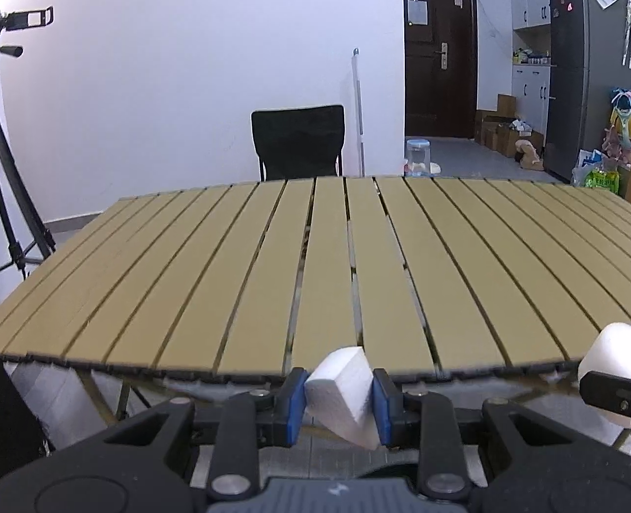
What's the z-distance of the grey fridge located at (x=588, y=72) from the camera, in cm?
189.1 centimeters
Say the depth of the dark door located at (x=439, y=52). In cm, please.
352.0 centimeters
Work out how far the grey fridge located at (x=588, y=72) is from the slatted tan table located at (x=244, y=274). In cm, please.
289.5 centimeters
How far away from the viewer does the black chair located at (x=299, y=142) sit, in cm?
140.3 centimeters
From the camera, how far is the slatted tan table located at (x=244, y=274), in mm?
421 millimeters
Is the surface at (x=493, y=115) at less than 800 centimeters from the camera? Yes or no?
Yes
